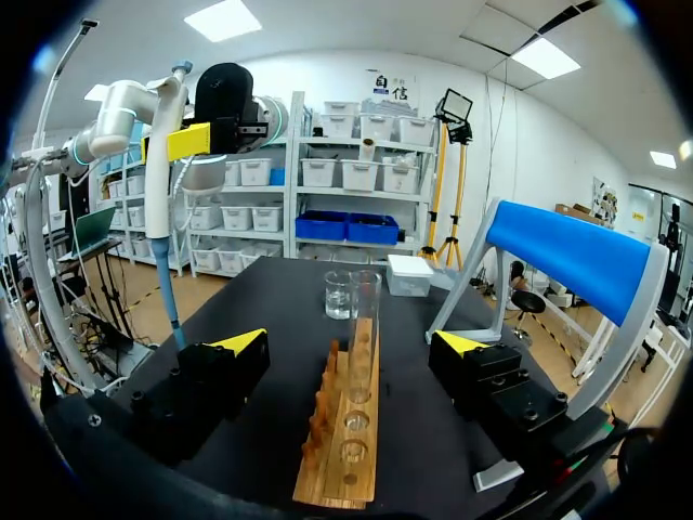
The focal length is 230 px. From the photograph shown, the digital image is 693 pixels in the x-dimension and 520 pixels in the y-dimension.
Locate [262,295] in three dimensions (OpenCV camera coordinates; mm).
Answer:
(-212, 99, 512)

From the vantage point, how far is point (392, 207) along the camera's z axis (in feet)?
7.708

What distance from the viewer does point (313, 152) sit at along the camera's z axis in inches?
82.62

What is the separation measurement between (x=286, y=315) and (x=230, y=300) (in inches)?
5.88

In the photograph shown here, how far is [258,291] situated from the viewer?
1.714 feet

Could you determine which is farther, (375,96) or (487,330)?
(375,96)

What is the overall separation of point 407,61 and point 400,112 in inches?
27.89

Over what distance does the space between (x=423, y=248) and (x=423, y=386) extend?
1.601 metres

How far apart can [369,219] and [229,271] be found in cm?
149.4

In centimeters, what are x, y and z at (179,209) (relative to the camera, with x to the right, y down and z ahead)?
(-220.9, -56.6, 229.0)

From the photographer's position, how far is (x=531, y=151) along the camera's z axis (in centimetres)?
200.9

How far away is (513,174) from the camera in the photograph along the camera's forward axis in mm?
2137

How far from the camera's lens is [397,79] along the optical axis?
6.214 ft

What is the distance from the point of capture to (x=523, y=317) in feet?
4.411

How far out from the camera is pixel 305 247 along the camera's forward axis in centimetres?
224.2

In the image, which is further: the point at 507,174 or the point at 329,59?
the point at 507,174

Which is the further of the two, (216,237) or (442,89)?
(216,237)
